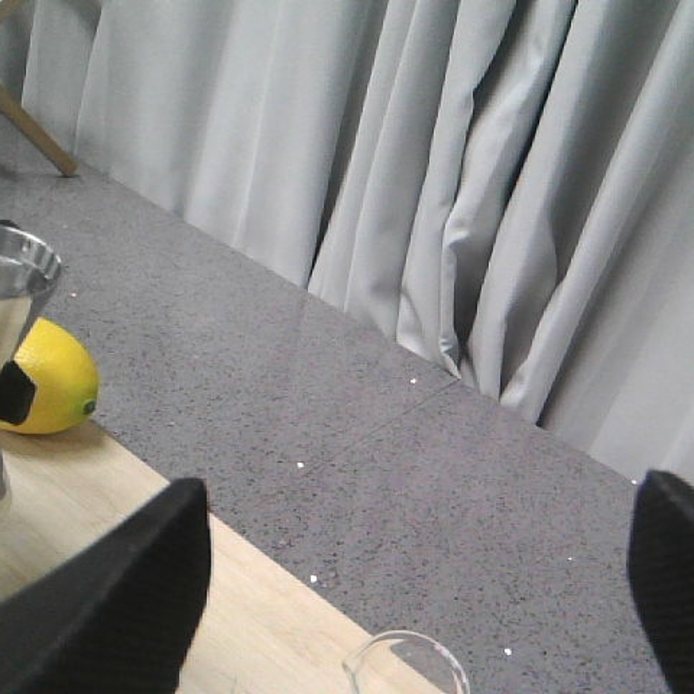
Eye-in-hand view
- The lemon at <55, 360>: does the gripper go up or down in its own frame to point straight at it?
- down
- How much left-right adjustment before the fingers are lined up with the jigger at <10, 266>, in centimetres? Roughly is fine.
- left by 14 cm
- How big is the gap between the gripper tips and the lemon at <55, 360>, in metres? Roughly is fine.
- approximately 0.35 m
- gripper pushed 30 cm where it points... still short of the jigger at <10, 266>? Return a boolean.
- false
